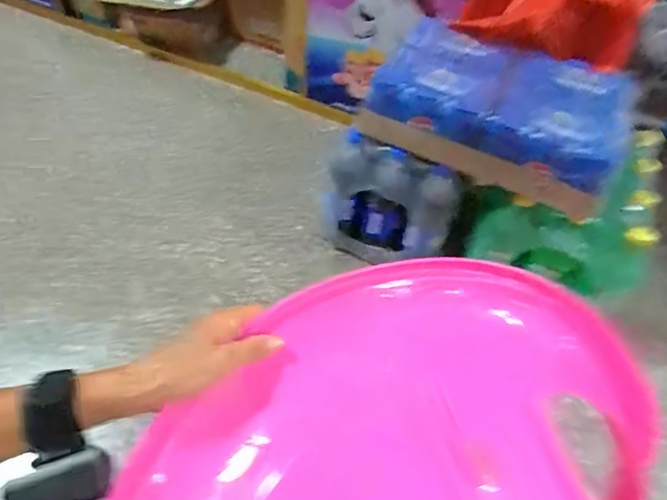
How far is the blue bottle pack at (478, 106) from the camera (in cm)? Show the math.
Edge pixels: (376, 70), (622, 160)
Actual size ≈ 44.5 cm
Size in the image = √((622 − 376)² + (160 − 70)²) = 262 px
Focal length ≈ 490 px
Distance from the camera = focal length × actual size ÷ size in the image = 490 × 44.5 ÷ 262 = 83.2 cm
